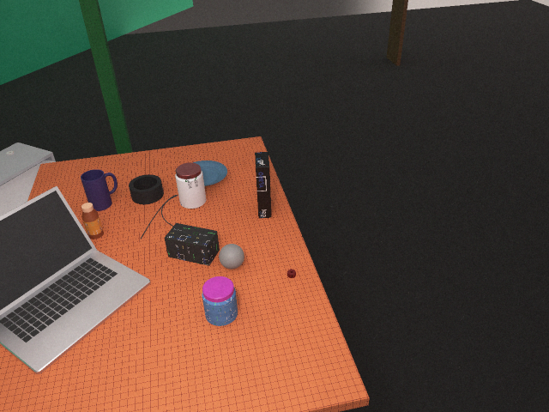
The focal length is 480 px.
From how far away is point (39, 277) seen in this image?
1211 millimetres

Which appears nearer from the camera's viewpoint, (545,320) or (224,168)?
(224,168)

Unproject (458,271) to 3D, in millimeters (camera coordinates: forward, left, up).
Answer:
(2153, -829, -296)

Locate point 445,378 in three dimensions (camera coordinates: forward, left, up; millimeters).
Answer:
(1715, -614, -620)

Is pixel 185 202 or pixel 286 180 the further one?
pixel 286 180

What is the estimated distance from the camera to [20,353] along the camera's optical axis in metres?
1.05

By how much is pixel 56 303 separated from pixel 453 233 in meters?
1.87

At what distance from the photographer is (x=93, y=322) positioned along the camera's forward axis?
1.11m

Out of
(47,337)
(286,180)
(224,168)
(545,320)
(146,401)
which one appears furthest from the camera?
(286,180)

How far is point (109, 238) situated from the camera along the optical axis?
1.38 meters

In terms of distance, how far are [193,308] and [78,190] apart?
27.56 inches

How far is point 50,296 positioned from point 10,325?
107 mm

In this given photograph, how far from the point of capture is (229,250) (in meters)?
1.23

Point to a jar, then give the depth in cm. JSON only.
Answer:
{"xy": [220, 300], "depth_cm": 106.0}

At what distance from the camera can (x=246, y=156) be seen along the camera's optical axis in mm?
1743

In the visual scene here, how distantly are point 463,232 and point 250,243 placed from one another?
1440mm

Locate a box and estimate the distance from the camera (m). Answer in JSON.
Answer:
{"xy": [192, 244], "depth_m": 1.248}

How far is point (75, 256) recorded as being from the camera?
1.28 m

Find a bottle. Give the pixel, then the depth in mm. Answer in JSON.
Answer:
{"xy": [92, 221], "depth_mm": 1347}

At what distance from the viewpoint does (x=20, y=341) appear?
107.6 cm
